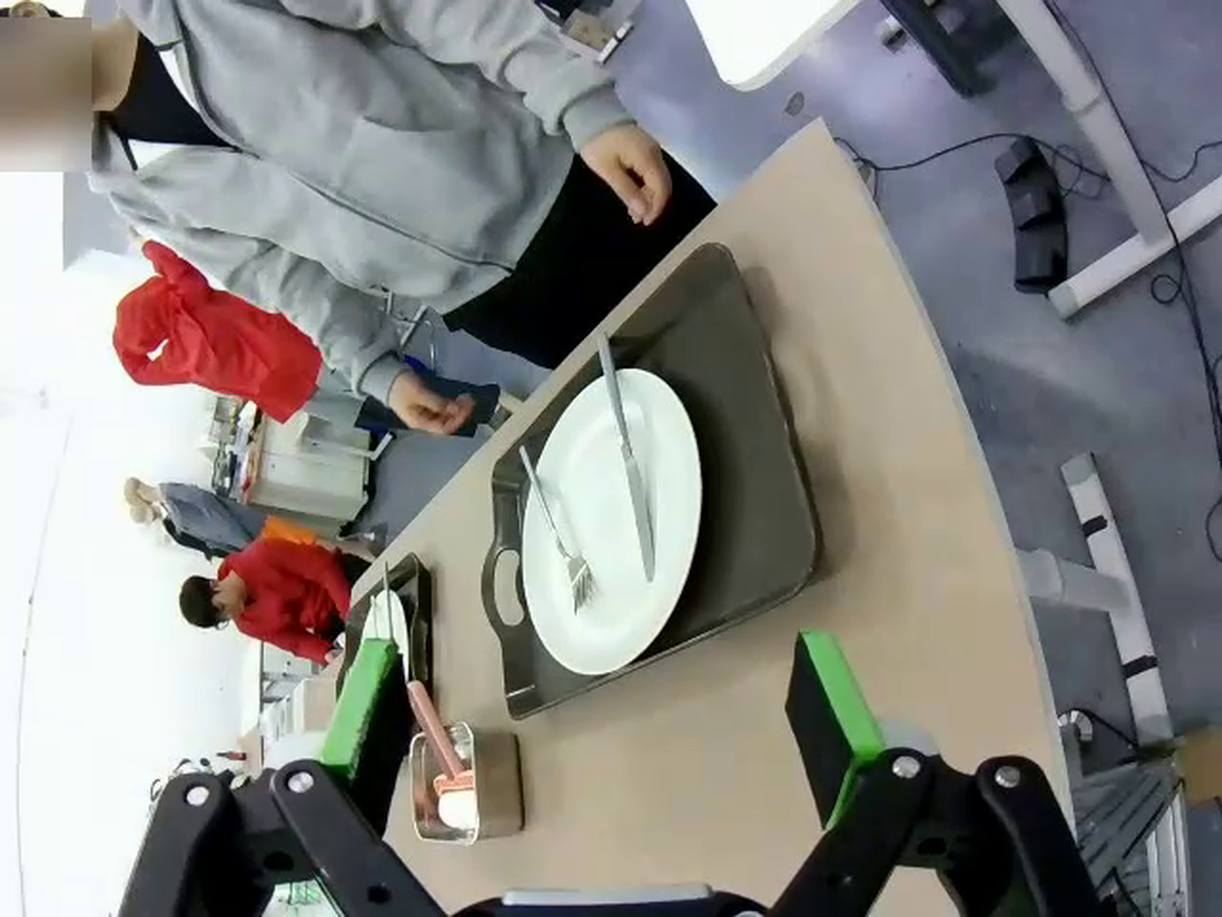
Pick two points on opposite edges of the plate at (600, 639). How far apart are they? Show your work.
Actual span ~ 25.7 cm
Edges: (586, 672), (636, 371)
Apparent span = sqrt((636 - 586)**2 + (672 - 371)**2) = 305 px
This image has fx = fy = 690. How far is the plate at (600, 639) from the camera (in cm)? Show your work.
Distance = focal length * actual span / apparent span = 690 * 25.7 / 305 = 58.1 cm
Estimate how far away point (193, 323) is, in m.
2.184
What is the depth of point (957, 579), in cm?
33.4
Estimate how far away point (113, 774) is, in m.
3.260
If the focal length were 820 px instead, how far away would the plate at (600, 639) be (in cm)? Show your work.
Distance = focal length * actual span / apparent span = 820 * 25.7 / 305 = 69.1 cm
